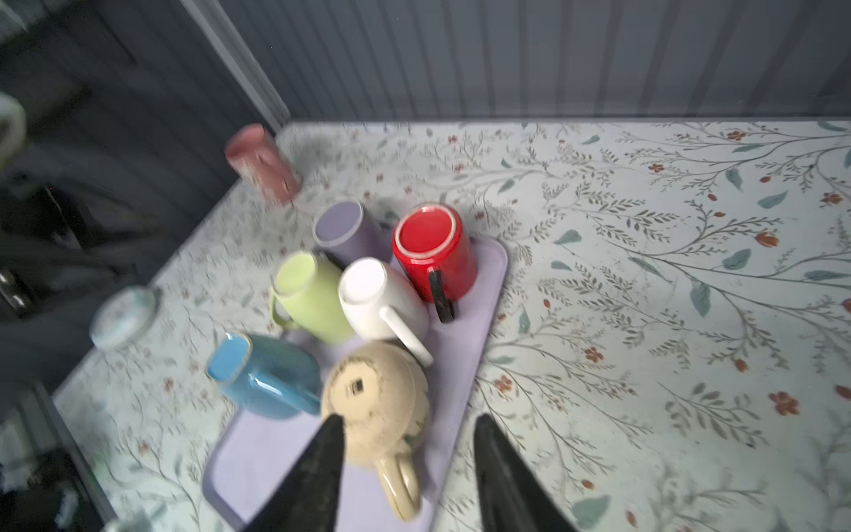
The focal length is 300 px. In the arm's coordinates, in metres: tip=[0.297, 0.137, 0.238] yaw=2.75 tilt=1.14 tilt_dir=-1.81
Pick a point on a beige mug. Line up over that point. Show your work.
Beige mug: pixel (377, 404)
Going straight down, the gripper lands at: (485, 475)
Error right in the picture: about -0.070 m
Error up in the picture: about 0.042 m
Picture right, in the arm's axes = (cos(yaw), sin(yaw)) = (cos(2.75), sin(2.75)) = (-0.924, 0.382)
Picture up, in the arm's axes = (-sin(yaw), cos(yaw)) = (-0.382, -0.924)
Move = error right * picture right + error up * picture up = -0.070 * (-0.924, 0.382) + 0.042 * (-0.382, -0.924) = (0.049, -0.066) m
New position = tip + move = (0.297, 0.137) + (0.049, -0.066) = (0.346, 0.071) m
Distance to move = sqrt(0.049^2 + (-0.066)^2) = 0.082 m
Lined up before the move (within 0.02 m)? 0.082 >= 0.02, so no
